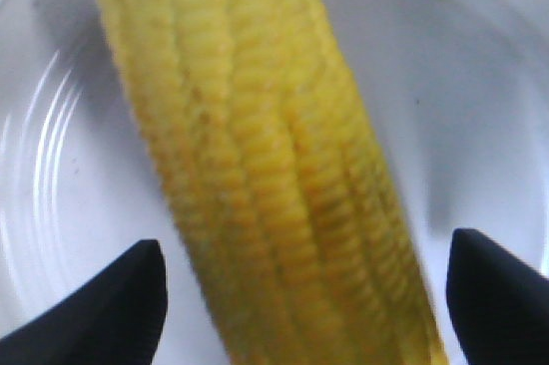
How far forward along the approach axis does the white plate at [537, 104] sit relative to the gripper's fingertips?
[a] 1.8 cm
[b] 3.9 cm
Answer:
a
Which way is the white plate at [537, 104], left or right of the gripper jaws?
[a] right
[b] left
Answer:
a
